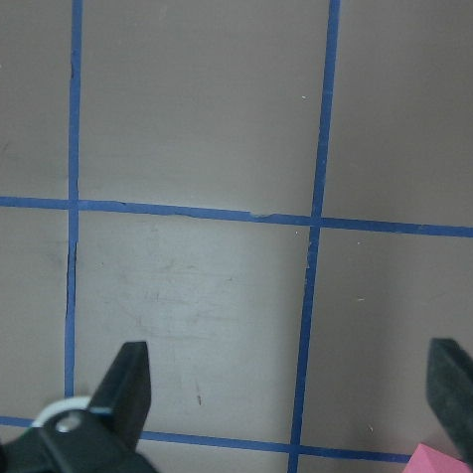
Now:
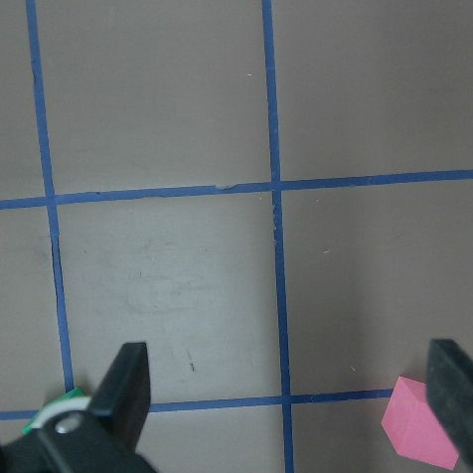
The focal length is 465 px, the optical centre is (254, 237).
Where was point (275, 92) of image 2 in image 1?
[329, 120]
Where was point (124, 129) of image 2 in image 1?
[160, 139]
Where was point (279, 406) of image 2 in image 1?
[286, 455]
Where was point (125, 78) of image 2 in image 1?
[169, 85]
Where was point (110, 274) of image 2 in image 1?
[126, 291]
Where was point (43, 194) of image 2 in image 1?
[66, 197]
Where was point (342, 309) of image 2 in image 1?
[368, 363]
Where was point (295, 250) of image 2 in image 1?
[326, 293]
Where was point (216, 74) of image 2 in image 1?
[267, 92]
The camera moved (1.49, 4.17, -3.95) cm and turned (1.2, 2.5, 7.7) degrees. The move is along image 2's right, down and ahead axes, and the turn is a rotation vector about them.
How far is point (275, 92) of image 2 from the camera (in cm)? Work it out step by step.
Match in image 1: (329, 120)
Lens distortion: small
With the camera's turn undone = (329, 120) rotated by (-1.2, -2.5, -7.7) degrees = (293, 123)
Shift in y = 123 − 92 = 31 px
Pixels from centre = 123 − 237 = -114 px
Depth = (focal length × move down − pixels from centre × move ahead) ÷ shift = (465 × 4.17 − (-114) × (-3.95)) ÷ 31 = (1939.05 − 450.3) ÷ 31 = 1488.75 ÷ 31 = 48.0 cm
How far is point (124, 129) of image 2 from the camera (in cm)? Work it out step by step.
Match in image 1: (160, 139)
Lens distortion: small
With the camera's turn undone = (160, 139) rotated by (-1.2, -2.5, -7.7) degrees = (127, 163)
Shift in y = 163 − 129 = 34 px
Pixels from centre = 163 − 237 = -74 px
Depth = (focal length × move down − pixels from centre × move ahead) ÷ shift = (465 × 4.17 − (-74) × (-3.95)) ÷ 34 = (1939.05 − 292.3) ÷ 34 = 1646.75 ÷ 34 = 48.4 cm
